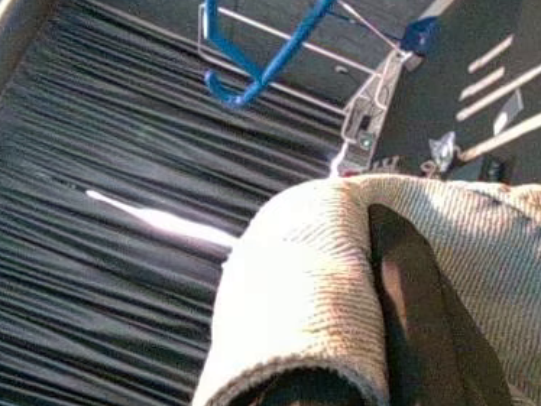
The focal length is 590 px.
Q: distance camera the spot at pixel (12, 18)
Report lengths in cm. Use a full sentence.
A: The spot at pixel (12, 18) is at a depth of 25.9 centimetres.
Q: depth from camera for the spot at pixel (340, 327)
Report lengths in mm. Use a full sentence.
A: The spot at pixel (340, 327) is at a depth of 65 millimetres.
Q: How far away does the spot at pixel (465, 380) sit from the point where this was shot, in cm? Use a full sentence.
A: Looking through the camera, the spot at pixel (465, 380) is about 6.4 centimetres away.
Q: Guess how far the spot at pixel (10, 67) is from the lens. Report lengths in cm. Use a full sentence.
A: From the viewpoint of this photo, the spot at pixel (10, 67) is 26.4 centimetres away.
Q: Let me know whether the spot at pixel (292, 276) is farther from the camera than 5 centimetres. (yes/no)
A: Yes
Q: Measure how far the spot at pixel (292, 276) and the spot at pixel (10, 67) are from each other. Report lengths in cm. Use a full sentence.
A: The distance separating the spot at pixel (292, 276) and the spot at pixel (10, 67) is roughly 23.3 centimetres.
